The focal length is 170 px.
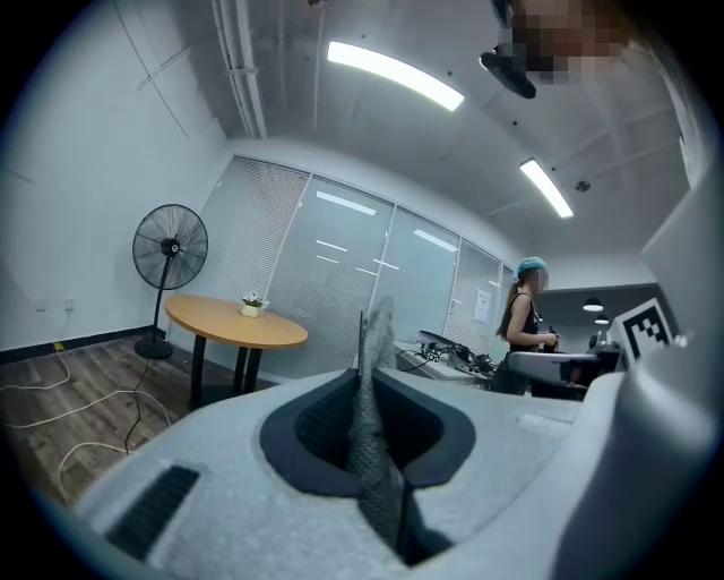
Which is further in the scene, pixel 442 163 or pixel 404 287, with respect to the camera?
pixel 442 163

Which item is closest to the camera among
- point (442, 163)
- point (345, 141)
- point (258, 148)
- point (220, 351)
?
point (220, 351)

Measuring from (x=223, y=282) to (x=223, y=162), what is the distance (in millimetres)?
1537

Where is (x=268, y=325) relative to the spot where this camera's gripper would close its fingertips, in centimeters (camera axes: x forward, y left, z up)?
(94.9, 64.0, -22.3)

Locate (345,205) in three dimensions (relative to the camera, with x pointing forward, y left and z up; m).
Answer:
(1.884, 0.188, 0.931)

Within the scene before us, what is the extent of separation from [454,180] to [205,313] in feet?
11.331

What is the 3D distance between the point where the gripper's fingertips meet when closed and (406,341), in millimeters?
2047

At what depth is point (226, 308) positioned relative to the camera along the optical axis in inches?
42.37

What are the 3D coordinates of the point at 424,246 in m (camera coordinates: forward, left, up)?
(2.125, -0.824, 0.508)

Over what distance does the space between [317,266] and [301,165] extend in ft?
4.214

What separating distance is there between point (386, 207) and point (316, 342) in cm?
178.9

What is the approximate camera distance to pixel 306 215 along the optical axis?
1.758m

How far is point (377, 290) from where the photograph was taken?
191.8 centimetres

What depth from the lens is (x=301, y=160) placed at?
69.65 inches

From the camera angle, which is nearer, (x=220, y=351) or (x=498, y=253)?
(x=220, y=351)

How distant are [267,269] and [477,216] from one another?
321.3cm

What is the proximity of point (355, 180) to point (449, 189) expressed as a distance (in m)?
1.520

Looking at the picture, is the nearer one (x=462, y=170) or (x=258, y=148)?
(x=258, y=148)

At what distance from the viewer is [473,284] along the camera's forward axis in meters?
2.328

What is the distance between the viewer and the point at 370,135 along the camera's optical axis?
2004 mm

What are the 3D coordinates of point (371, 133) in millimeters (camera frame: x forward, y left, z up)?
(2008, -145, 2230)

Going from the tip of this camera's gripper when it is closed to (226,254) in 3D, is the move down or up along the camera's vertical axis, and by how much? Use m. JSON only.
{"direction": "up", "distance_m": 0.380}

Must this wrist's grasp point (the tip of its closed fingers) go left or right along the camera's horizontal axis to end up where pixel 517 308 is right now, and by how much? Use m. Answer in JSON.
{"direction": "right", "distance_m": 0.987}

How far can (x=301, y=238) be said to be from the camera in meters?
1.733

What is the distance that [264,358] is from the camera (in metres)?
1.574

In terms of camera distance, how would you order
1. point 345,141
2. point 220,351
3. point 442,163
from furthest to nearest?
1. point 442,163
2. point 345,141
3. point 220,351

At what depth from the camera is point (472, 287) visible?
231.9 centimetres
